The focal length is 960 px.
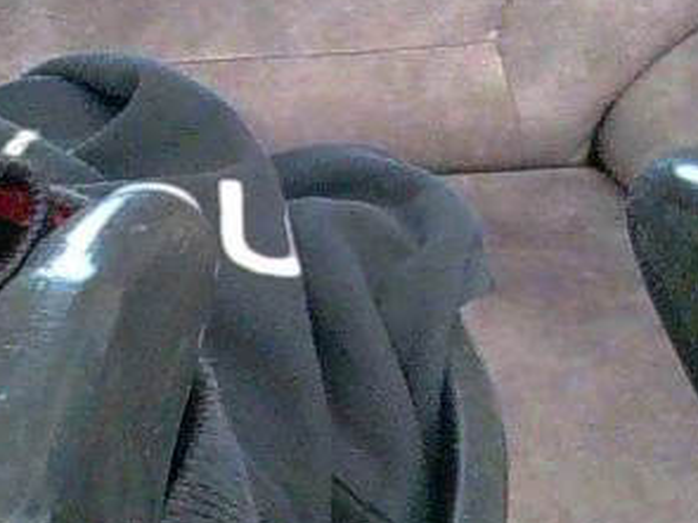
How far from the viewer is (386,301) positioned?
23.0 cm

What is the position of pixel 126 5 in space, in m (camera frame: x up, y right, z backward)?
(0.239, -0.208, -0.889)

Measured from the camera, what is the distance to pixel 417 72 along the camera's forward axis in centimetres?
92.7

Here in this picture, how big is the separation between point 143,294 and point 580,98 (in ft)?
3.064

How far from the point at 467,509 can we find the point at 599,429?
475 millimetres

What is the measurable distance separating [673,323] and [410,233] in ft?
0.487

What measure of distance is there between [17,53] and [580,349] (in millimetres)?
572

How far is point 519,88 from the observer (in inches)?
37.36

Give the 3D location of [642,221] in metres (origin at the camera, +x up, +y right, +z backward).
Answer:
(0.004, 0.031, -0.105)

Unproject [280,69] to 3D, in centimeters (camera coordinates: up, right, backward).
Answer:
(18.1, -6.5, -90.6)

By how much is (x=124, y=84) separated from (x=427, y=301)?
0.096m

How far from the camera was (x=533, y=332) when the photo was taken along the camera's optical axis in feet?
2.379

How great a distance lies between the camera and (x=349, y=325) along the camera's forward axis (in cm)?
21.8

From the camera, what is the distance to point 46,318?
0.225ft

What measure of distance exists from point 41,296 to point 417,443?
15.1 centimetres

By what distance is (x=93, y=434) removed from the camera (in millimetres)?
65

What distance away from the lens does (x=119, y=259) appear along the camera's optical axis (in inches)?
3.00

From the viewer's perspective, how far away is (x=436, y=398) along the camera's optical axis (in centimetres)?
22.1
